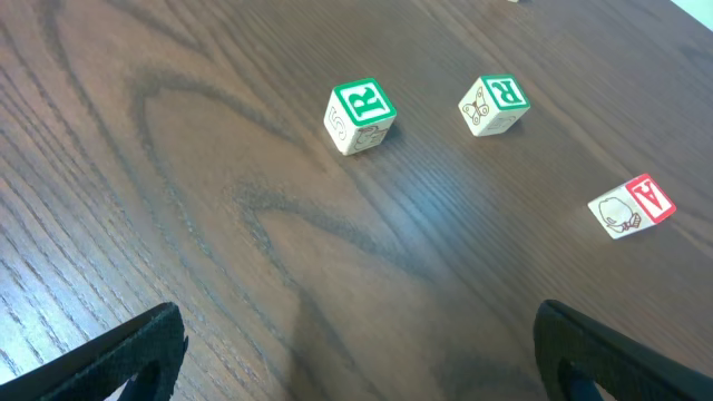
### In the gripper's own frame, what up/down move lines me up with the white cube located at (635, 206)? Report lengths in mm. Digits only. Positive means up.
-29

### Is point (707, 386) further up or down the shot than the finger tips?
Down

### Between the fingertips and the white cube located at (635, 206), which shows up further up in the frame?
The white cube located at (635, 206)

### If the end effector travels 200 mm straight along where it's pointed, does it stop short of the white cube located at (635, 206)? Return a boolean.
False

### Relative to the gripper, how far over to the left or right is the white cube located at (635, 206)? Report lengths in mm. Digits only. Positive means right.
+181

